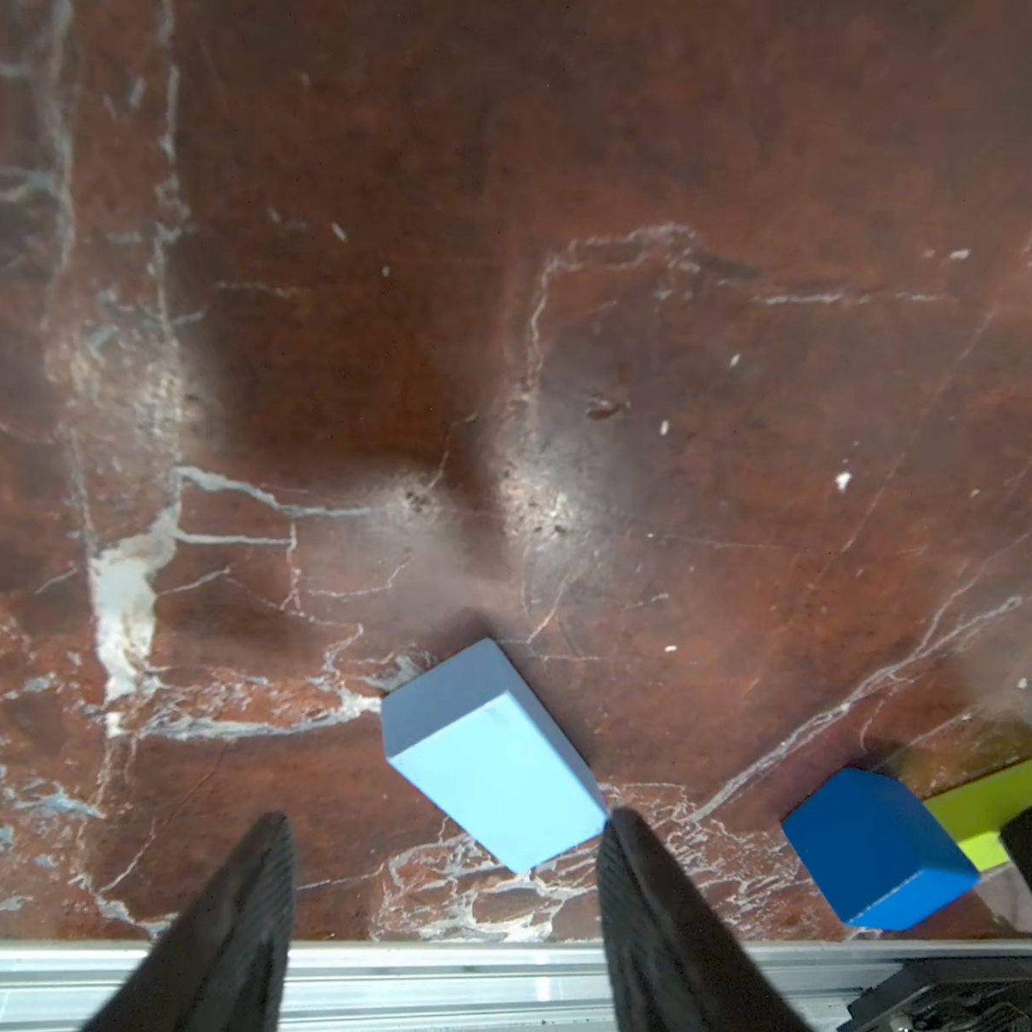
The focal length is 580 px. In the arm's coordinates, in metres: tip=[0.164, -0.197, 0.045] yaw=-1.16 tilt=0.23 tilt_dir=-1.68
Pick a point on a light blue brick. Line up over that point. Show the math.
Light blue brick: pixel (494, 759)
Where the gripper would land: (423, 705)
Offset right in the image ~ 0.014 m
Offset up in the image ~ -0.014 m
Image right, in the arm's axes = (cos(yaw), sin(yaw)) = (cos(-1.16), sin(-1.16)) = (0.399, -0.917)
Image up, in the arm's axes = (-sin(yaw), cos(yaw)) = (0.917, 0.399)
Move = offset right * image right + offset up * image up = 0.014 * (0.399, -0.917) + (-0.014) * (0.917, 0.399) = (-0.007, -0.018) m
Goal = tip + move = (0.164, -0.197) + (-0.007, -0.018) = (0.157, -0.215) m
Distance to move = sqrt((-0.007)**2 + (-0.018)**2) = 0.019 m
Lined up already (within 0.02 m)? 0.019 < 0.02, so yes
